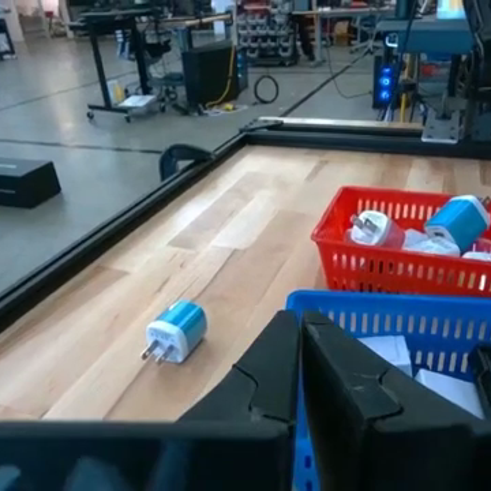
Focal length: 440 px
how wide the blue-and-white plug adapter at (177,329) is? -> Roughly 3.1 cm.
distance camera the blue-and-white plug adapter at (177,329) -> Roughly 30.2 cm.
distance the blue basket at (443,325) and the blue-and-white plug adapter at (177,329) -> Roughly 17.2 cm.
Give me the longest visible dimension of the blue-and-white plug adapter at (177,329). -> Roughly 4.6 cm.
